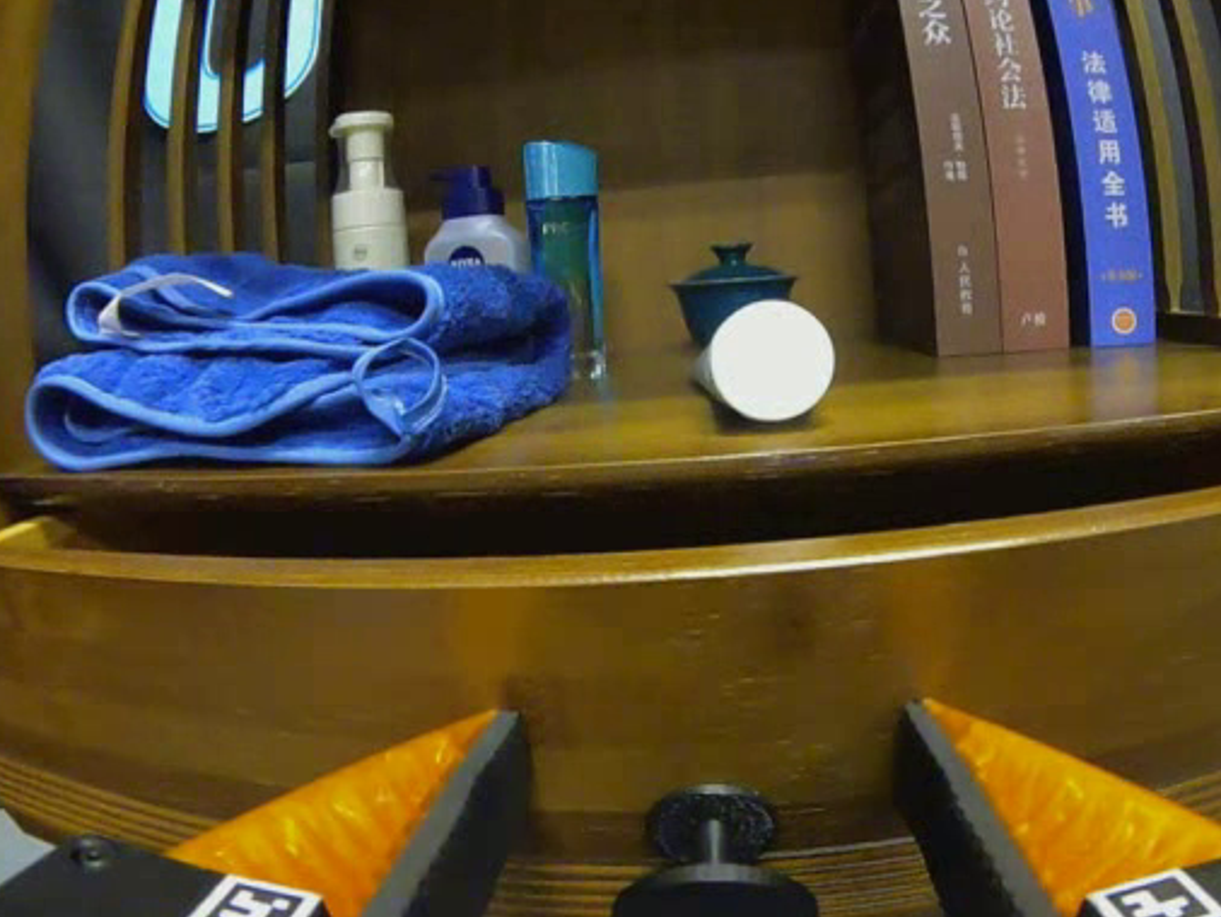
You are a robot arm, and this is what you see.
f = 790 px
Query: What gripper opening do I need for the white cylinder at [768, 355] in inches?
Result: I'd say 1.5 inches.
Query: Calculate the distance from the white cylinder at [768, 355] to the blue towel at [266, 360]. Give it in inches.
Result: Best guess: 6.1 inches.
